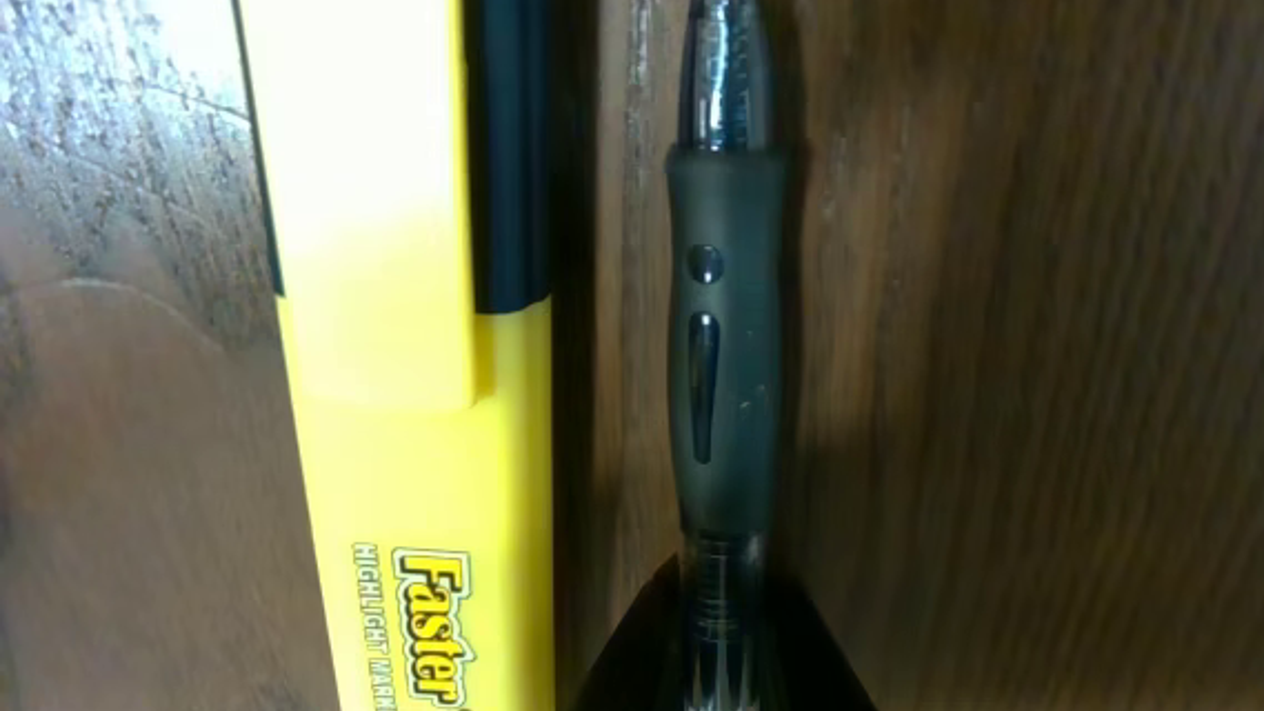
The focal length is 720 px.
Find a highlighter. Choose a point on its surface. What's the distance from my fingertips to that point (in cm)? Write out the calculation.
Where the fingertips would meet: at (709, 616), depth ≈ 9.5 cm
Highlighter: at (380, 405), depth ≈ 6.4 cm
Forward = object depth - fingertip depth = 6.4 - 9.5 = -3.1 cm
Right of the fingertips ≈ -2.9 cm
Down from the fingertips ≈ -3.0 cm
Straight-line distance = sqrt(forward^2 + right^2 + down^2) = sqrt((-3.1)^2 + (-2.9)^2 + (-3.0)^2) = 5.2 cm
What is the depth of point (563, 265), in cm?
7.4
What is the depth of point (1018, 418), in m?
0.084
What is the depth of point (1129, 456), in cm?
8.7
